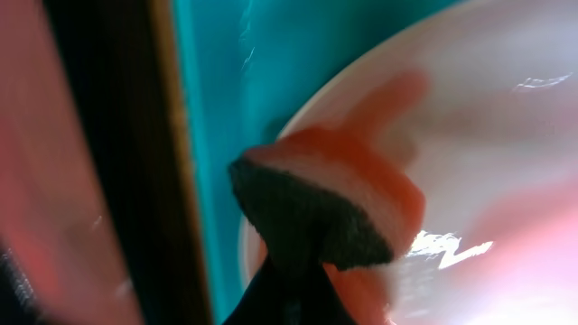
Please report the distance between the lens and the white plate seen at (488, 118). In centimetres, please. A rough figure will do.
Around 9cm.

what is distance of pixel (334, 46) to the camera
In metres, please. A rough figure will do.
Around 0.09m.

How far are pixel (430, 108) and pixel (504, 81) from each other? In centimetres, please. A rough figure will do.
Around 2cm.

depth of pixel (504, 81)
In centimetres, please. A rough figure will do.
Around 8cm.

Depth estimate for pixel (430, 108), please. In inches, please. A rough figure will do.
Around 3in.

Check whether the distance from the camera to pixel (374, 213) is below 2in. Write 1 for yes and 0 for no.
0

